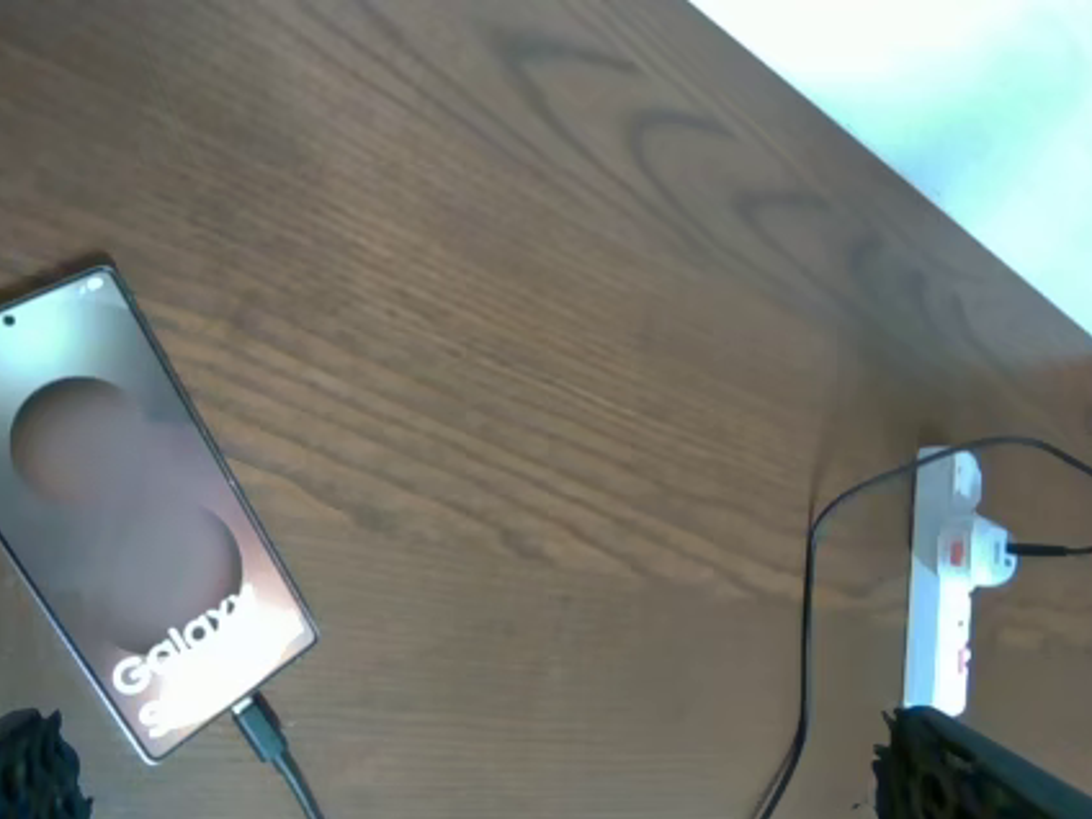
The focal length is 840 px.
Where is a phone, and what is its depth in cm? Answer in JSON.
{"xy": [45, 395], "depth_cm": 27.8}
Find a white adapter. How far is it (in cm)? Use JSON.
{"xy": [961, 544], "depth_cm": 60.7}
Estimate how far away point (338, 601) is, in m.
0.353
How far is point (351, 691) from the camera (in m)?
0.355
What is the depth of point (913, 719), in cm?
8.2
